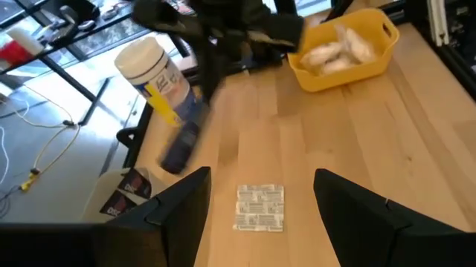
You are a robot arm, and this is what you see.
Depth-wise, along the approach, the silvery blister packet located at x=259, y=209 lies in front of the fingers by 26.1 cm.
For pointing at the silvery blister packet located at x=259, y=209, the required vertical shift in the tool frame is down.
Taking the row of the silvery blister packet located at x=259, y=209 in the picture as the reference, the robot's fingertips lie above it.
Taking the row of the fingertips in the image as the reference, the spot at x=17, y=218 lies below it.
